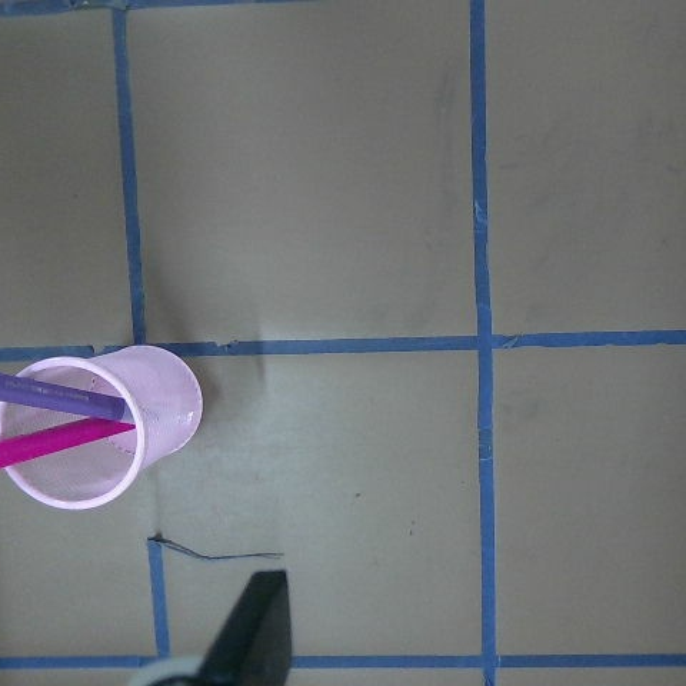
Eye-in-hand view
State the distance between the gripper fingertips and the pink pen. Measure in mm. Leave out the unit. 333
